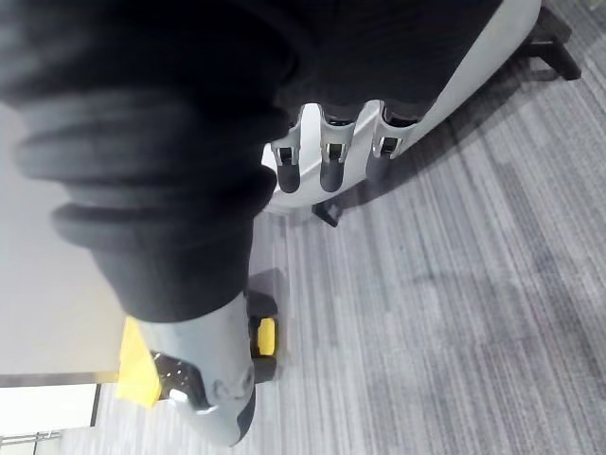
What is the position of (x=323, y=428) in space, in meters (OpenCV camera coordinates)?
(0.076, 0.535, 0.788)

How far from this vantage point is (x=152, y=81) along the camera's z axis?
0.120ft

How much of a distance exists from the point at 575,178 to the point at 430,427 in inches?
21.79

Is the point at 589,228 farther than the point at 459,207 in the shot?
No

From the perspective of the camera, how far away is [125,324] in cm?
98.4

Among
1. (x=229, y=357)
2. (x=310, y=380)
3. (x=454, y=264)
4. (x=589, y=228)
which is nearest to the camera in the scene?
(x=229, y=357)

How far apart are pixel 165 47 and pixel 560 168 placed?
0.718 m

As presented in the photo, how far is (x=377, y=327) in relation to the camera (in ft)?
2.424

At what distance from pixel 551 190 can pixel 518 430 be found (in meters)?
0.435

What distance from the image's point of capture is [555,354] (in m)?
0.474

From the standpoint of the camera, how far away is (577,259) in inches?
19.01

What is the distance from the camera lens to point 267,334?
3.229 feet

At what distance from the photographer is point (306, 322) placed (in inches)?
37.07

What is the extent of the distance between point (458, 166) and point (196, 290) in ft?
2.516

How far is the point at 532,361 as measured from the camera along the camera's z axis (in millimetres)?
494

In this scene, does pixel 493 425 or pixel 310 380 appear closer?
pixel 493 425

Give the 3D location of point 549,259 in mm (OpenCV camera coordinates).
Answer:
(457, 43, 512)

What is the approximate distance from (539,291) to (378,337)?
35.5 centimetres

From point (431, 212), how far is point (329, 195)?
0.842 feet

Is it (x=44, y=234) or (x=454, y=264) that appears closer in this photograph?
(x=454, y=264)

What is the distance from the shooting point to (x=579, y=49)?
1.789 ft

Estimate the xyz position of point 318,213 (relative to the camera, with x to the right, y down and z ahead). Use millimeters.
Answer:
(72, -69, 895)

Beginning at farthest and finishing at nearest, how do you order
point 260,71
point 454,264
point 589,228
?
1. point 454,264
2. point 589,228
3. point 260,71
